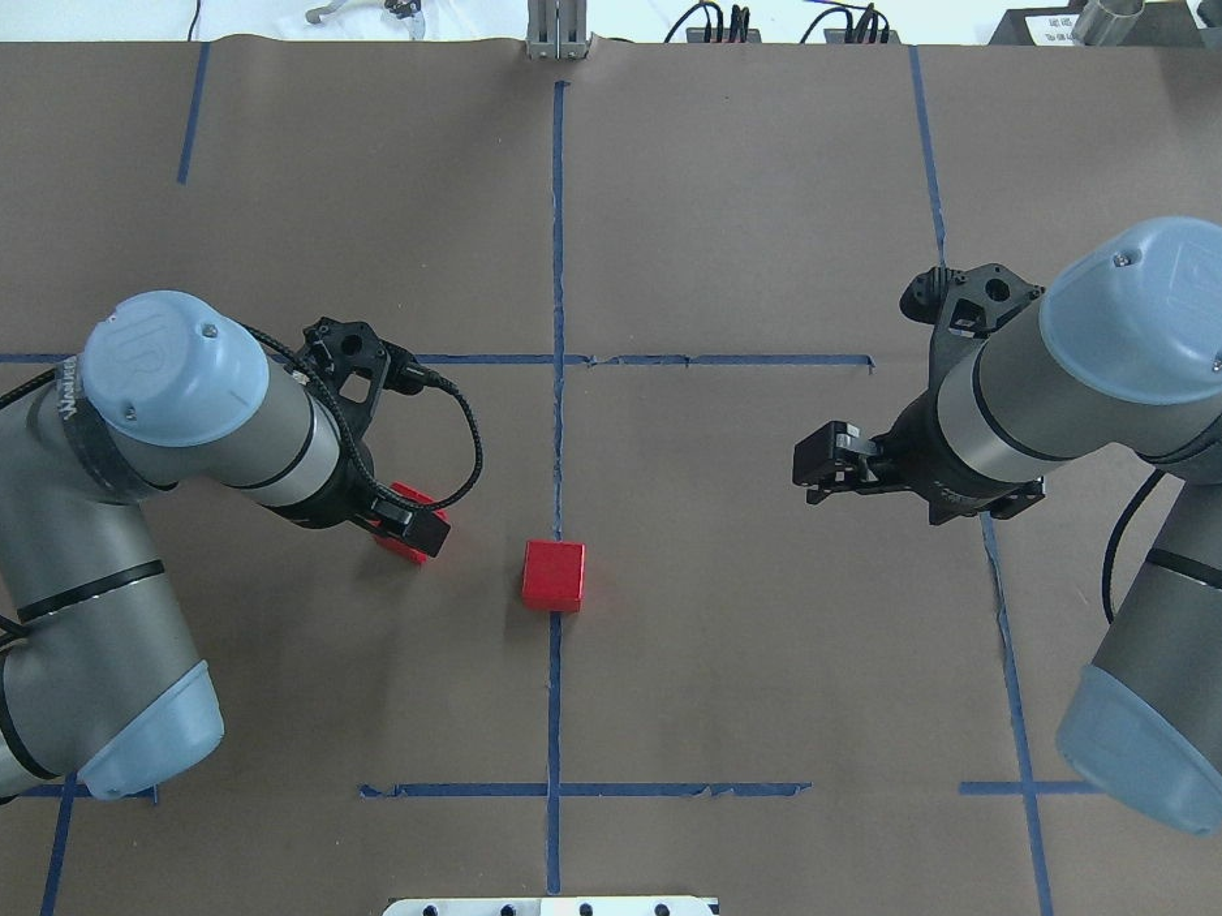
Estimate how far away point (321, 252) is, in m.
0.940
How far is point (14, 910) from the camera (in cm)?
71.7
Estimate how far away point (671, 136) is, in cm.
99.4
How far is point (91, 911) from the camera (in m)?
0.718
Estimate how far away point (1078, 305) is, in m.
0.380
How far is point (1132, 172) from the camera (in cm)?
98.2
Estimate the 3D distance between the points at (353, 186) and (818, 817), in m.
0.767
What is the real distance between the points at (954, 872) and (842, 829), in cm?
9.3
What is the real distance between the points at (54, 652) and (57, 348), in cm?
53.5
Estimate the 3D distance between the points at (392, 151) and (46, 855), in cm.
73.6
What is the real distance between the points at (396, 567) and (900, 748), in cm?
46.3
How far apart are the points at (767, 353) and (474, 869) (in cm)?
54.0
